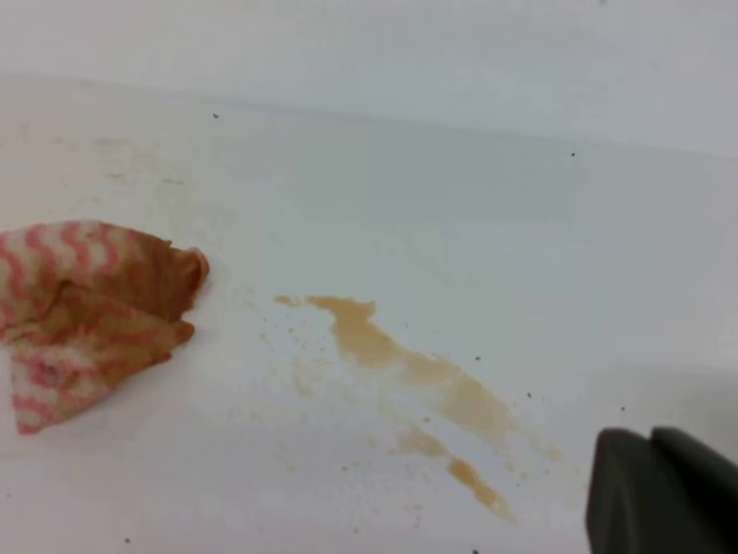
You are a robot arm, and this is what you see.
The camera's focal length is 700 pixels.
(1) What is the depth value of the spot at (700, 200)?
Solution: 59.4cm
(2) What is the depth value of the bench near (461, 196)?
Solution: 52.7cm
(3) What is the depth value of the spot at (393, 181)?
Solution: 52.6cm
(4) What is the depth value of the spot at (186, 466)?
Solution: 30.5cm
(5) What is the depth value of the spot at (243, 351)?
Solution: 36.2cm
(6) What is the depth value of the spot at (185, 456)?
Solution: 30.8cm
